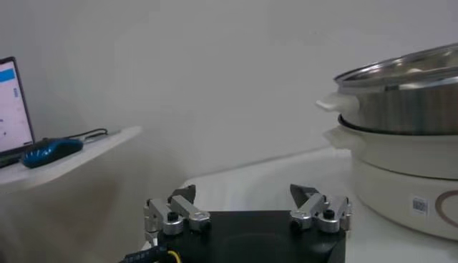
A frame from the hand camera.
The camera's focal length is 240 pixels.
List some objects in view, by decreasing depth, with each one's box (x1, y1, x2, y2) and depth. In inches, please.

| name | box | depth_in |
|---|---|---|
| laptop | [0, 57, 34, 167] | 24.0 |
| blue computer mouse | [21, 139, 83, 168] | 15.7 |
| white electric cooker | [316, 44, 458, 240] | 11.2 |
| stainless steel steamer pot | [316, 43, 458, 135] | 10.2 |

